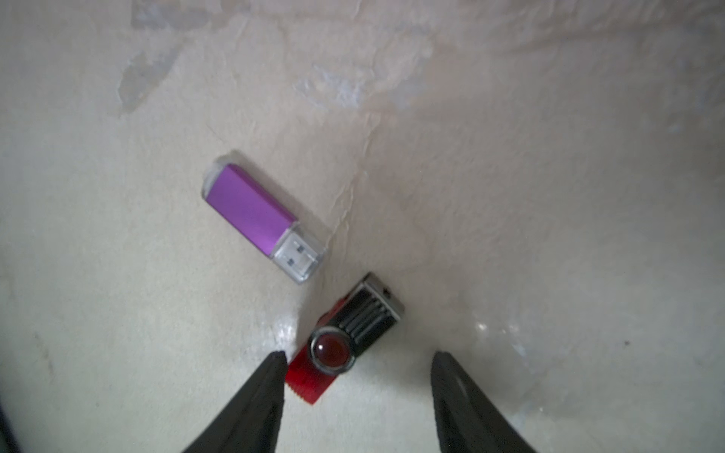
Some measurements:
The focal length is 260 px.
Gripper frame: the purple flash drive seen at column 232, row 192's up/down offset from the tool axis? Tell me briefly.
Moving 0.056 m up aligns it.

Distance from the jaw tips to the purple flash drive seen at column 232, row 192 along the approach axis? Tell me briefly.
The purple flash drive seen at column 232, row 192: 0.026 m.

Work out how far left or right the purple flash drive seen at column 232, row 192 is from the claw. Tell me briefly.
I'd say 0.047 m to the left.

